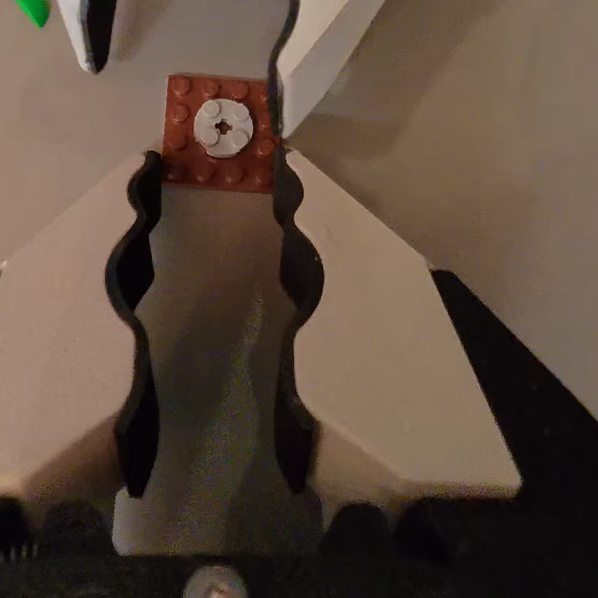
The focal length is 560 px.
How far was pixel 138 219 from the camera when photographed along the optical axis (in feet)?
0.340

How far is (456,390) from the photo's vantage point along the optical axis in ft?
0.265

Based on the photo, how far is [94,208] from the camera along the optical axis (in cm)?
10.5

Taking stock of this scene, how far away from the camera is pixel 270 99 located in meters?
0.124

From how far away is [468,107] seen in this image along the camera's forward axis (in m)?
0.164

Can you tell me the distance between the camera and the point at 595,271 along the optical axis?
0.547ft

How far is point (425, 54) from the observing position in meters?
0.163

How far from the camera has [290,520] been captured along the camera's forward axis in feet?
0.480
